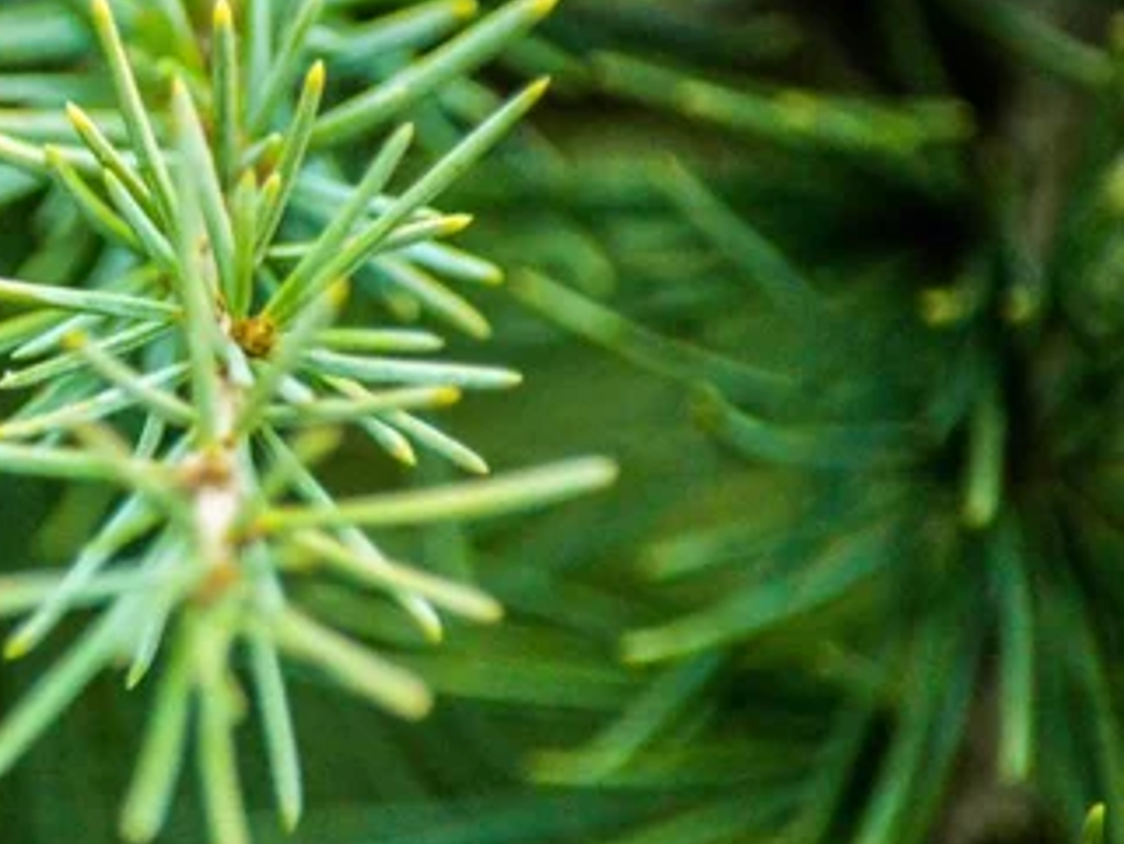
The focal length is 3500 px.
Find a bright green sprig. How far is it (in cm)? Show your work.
Location: (222, 414)
Endpoints: (152, 835), (222, 1)
Size in pixels = √((222 − 152)² + (835 − 1)²) = 837 px
Physical size ≈ 5.2 cm
Distance from the camera = focal length × physical size / size in pixels = 3500 × 5.2 / 837 = 21.7 cm
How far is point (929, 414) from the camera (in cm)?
28.7
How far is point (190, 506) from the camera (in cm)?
20.1
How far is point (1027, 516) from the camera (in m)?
0.288
